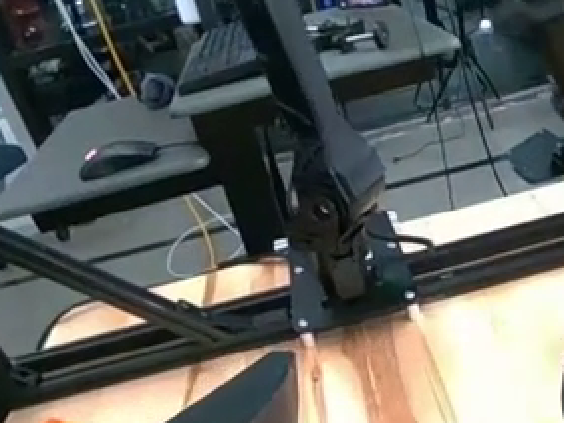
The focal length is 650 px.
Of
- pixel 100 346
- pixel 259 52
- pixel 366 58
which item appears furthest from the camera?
pixel 366 58

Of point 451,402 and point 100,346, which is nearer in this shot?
point 451,402

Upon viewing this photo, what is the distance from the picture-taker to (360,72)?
0.992 m

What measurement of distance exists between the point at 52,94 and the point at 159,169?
9.221 ft

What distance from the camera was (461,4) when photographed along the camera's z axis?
3494 millimetres

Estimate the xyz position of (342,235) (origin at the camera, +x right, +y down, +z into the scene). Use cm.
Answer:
(5.7, 2.2, 59.3)

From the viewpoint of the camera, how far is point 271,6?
52.4 cm

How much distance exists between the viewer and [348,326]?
62.8 centimetres

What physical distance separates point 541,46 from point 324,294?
13.05 inches

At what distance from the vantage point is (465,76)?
353.8cm

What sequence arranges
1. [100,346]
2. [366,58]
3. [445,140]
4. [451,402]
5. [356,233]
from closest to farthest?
[451,402], [356,233], [100,346], [366,58], [445,140]

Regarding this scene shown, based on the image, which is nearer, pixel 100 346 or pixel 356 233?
pixel 356 233

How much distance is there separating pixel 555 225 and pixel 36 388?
1.829ft

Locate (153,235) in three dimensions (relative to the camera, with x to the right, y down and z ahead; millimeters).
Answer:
(-600, 121, 3216)

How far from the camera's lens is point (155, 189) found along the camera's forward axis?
3.485 feet

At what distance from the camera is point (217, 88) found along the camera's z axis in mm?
1055

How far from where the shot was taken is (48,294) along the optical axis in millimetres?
2813

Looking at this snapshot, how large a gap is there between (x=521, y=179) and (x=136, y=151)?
6.635 ft

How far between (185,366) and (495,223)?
1.246 ft

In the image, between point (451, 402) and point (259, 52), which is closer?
point (451, 402)

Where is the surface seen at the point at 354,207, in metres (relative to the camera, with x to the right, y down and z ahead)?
(0.067, -0.003, 0.581)

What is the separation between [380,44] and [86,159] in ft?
1.656

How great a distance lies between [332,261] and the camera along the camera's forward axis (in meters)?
0.616
